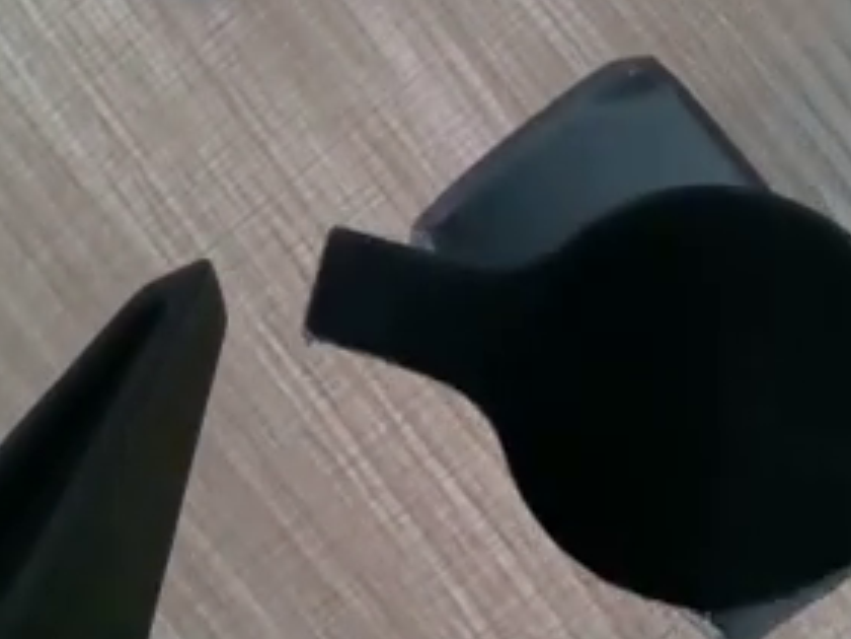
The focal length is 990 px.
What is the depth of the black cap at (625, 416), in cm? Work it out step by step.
Real span ≈ 2.8 cm
Opposite edges: (600, 220), (649, 594)
Span in pixels = √((649 − 600)² + (594 − 220)²) = 377 px
Depth = focal length × real span ÷ span in pixels = 990 × 2.8 ÷ 377 = 7.4 cm
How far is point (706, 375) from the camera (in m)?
0.07
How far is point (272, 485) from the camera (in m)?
0.22
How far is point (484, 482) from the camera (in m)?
0.21
